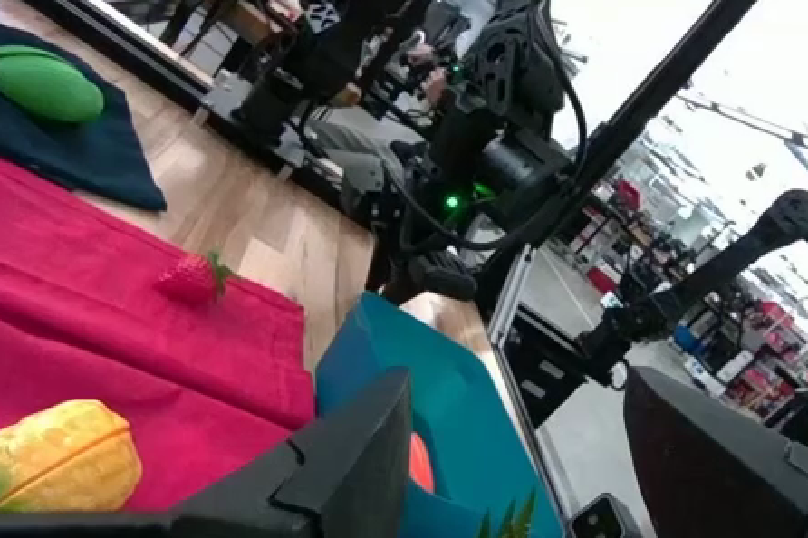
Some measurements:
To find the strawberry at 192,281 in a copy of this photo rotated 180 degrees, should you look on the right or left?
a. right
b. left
a
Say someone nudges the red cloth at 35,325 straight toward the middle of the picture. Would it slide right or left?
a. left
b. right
b
